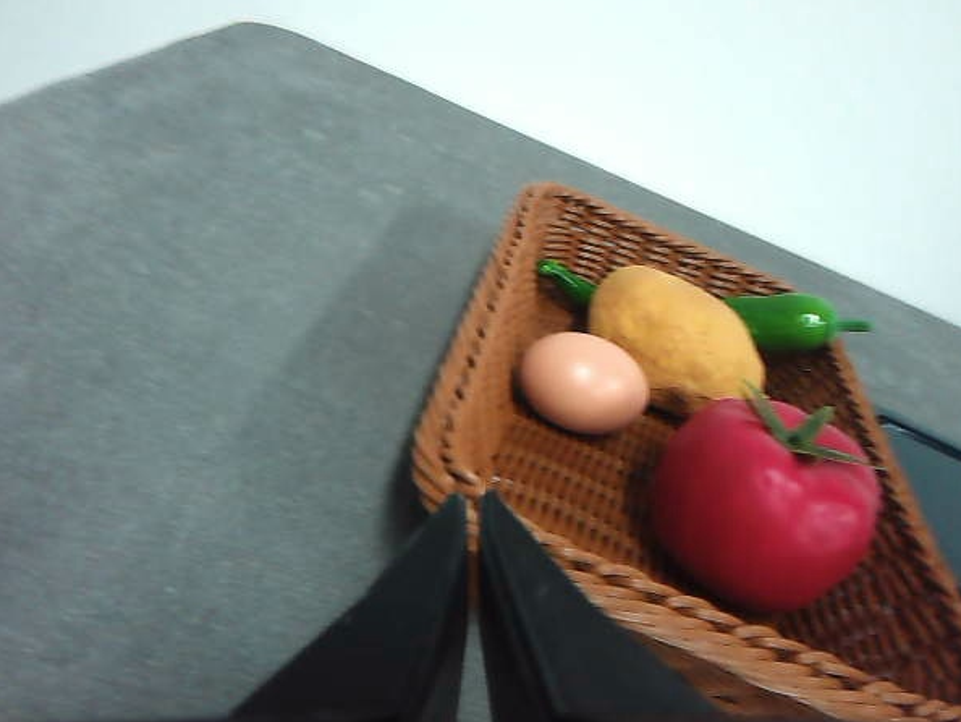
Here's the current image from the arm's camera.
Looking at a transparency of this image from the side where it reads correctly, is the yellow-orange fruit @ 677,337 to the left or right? Right
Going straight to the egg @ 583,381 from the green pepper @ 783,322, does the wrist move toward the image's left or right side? Left
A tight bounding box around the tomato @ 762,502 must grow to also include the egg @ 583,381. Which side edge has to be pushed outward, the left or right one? Left
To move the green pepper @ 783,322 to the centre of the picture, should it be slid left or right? Left
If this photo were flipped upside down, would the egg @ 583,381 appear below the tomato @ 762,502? Yes
